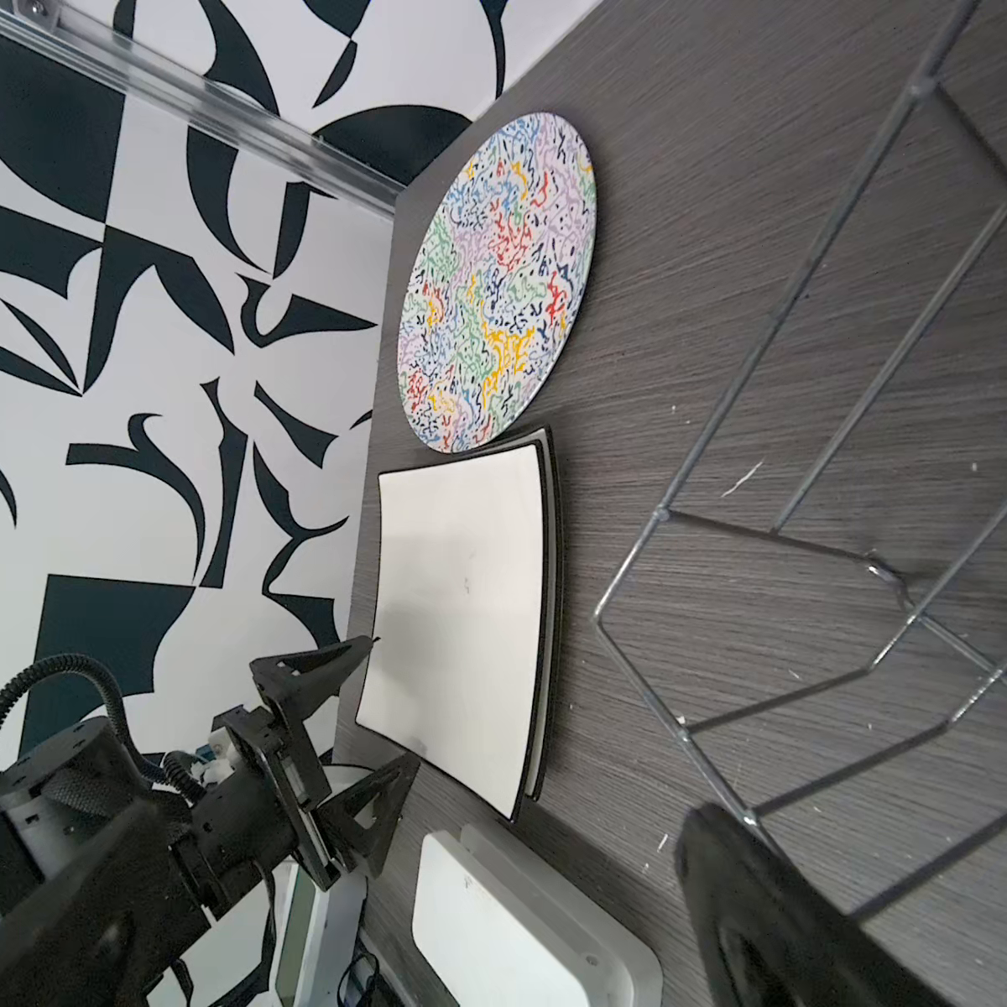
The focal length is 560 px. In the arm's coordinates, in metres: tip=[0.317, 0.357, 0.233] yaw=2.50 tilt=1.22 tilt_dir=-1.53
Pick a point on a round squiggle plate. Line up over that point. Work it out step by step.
Round squiggle plate: at (503, 253)
Where the gripper would land: (951, 775)
Gap right in the picture ≈ -0.186 m
Gap up in the picture ≈ 0.353 m
Picture right, in the arm's axes = (cos(yaw), sin(yaw)) = (cos(2.50), sin(2.50)) = (-0.801, 0.598)
Picture up, in the arm's axes = (-sin(yaw), cos(yaw)) = (-0.598, -0.801)
Move = gap right · picture right + gap up · picture up = -0.186 · (-0.801, 0.598) + 0.353 · (-0.598, -0.801) = (-0.062, -0.394) m
Goal = tip + move = (0.317, 0.357) + (-0.062, -0.394) = (0.255, -0.037) m
Distance to move = √((-0.062)² + (-0.394)²) = 0.399 m
Lined up before moving (within 0.02 m)? 0.399 ≥ 0.02, so no
